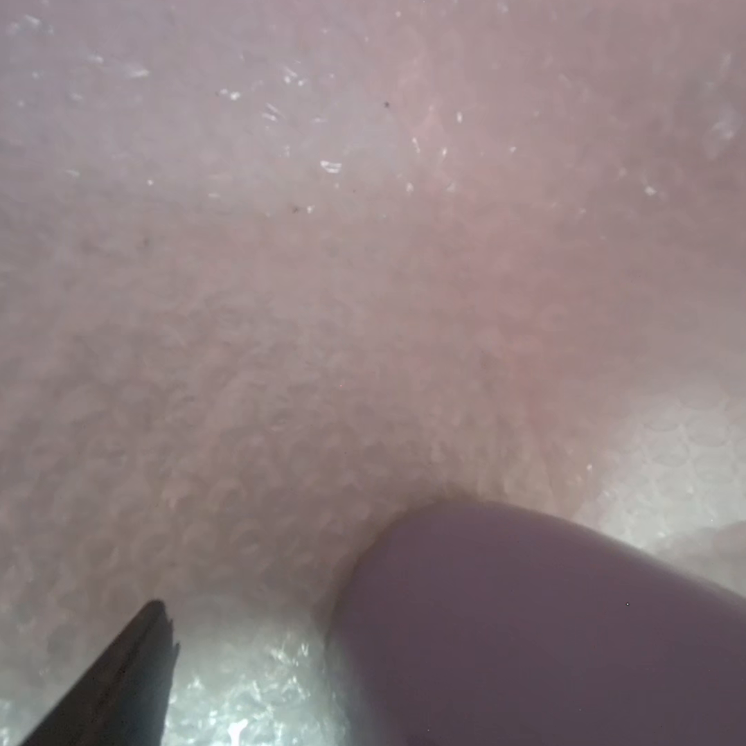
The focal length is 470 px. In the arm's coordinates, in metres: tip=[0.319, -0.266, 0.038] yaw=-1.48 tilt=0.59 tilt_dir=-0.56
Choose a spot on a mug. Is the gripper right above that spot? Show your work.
Mug: at (554, 643)
Where the gripper would land: (288, 584)
Error right in the picture ≈ 0.033 m
Error up in the picture ≈ 0.004 m
Picture right, in the arm's axes = (cos(yaw), sin(yaw)) = (cos(-1.48), sin(-1.48)) = (0.091, -0.996)
Picture up, in the arm's axes = (-sin(yaw), cos(yaw)) = (0.996, 0.091)
Move = error right × picture right + error up × picture up = 0.033 × (0.091, -0.996) + 0.004 × (0.996, 0.091) = (0.007, -0.033) m
Target = tip + move = (0.319, -0.266) + (0.007, -0.033) = (0.326, -0.299) m
Distance to move = √(0.007² + (-0.033)²) = 0.034 m
Lined up (within 0.02 m)? 0.034 ≥ 0.02, so no
